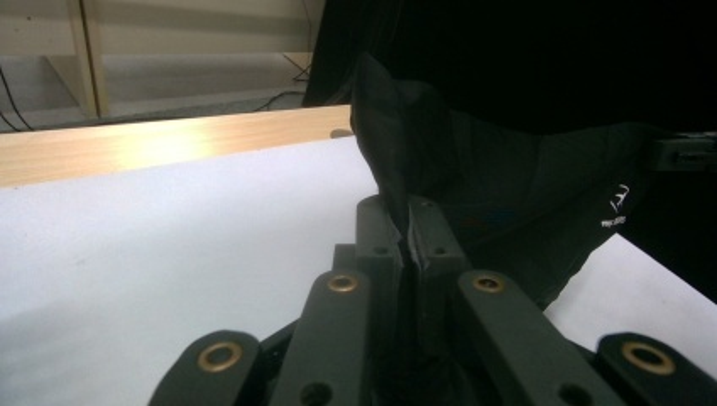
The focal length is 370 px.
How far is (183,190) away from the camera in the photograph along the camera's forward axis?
1.067 ft

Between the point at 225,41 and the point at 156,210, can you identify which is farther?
the point at 225,41

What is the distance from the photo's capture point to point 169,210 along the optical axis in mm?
304

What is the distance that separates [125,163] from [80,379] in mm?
216

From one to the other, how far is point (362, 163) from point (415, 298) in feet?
1.238

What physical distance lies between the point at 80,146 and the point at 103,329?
0.214m

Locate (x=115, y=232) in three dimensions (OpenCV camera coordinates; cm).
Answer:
(-18.2, 2.2, 27.3)

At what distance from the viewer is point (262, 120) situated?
0.488 metres

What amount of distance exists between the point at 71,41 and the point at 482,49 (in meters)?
1.279

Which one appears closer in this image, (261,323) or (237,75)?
(261,323)

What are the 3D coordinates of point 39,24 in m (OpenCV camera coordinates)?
(-0.930, -0.522, 1.065)

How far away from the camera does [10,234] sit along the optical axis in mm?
246

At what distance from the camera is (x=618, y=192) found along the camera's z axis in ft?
0.878

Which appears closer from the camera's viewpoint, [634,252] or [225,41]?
[634,252]

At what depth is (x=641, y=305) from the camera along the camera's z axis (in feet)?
1.394

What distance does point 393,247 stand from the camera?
85 mm

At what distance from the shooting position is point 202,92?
166.1 centimetres

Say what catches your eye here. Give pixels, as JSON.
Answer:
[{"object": "cloth", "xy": [440, 159]}]
